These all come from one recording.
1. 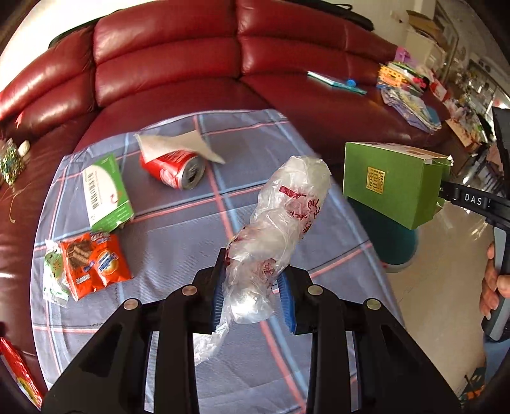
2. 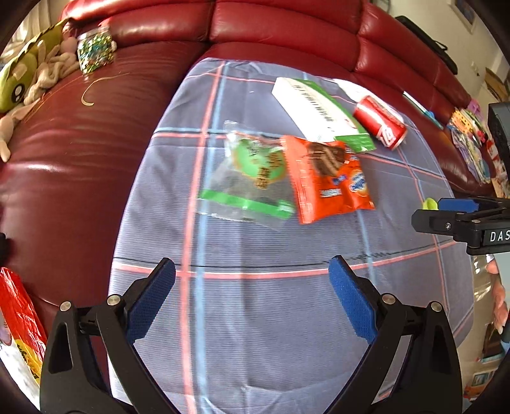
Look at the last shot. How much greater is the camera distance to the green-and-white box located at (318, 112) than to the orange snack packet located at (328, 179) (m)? 0.05 meters
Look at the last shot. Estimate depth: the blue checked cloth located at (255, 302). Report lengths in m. 0.14 meters
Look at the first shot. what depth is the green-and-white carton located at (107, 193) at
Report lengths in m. 0.23 meters
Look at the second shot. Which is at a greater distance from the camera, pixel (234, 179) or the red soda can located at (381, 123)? The red soda can located at (381, 123)
